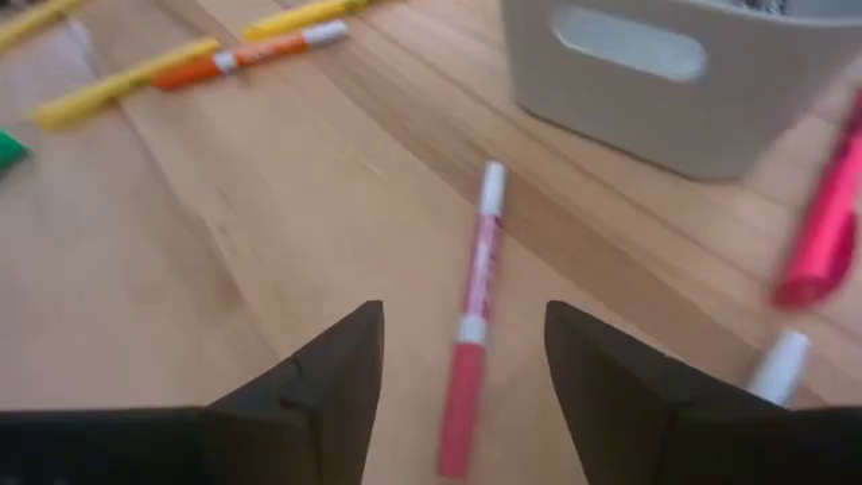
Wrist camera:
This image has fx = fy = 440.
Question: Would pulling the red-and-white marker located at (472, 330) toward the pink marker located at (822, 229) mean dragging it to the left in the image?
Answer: no

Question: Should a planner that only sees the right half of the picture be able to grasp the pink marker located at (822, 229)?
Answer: yes

